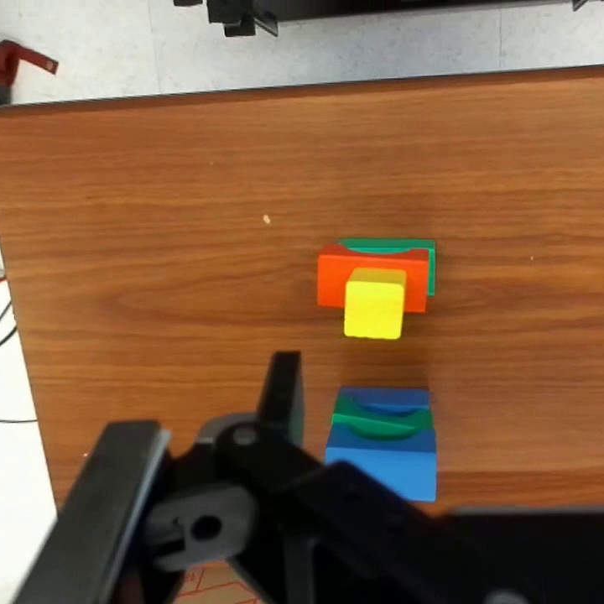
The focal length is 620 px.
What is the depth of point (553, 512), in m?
0.096
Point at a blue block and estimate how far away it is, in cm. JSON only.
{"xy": [391, 401], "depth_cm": 39.0}
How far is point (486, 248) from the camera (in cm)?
37.9
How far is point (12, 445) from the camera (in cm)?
138.8
